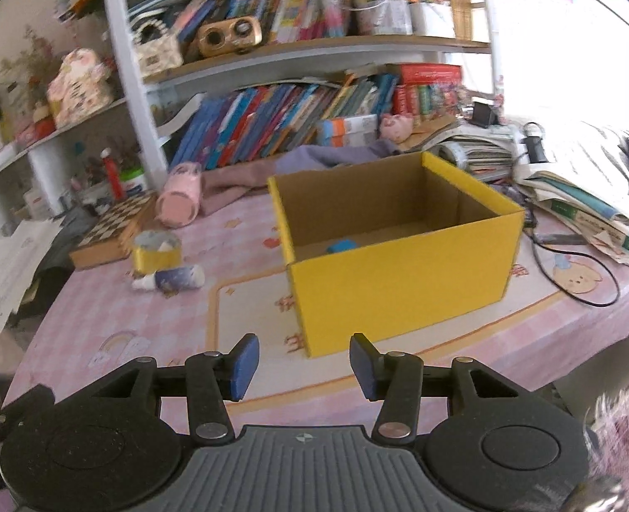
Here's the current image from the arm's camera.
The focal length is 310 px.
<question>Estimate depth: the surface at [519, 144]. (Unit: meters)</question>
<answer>About 0.559 m from the camera.</answer>
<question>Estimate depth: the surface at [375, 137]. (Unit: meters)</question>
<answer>About 0.763 m from the camera.</answer>
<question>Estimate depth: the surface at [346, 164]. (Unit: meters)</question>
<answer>About 0.717 m from the camera.</answer>
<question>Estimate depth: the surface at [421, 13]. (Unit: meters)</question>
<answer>About 0.553 m from the camera.</answer>
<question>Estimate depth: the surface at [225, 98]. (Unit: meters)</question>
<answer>About 0.694 m from the camera.</answer>
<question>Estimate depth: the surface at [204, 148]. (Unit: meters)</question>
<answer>About 0.746 m from the camera.</answer>
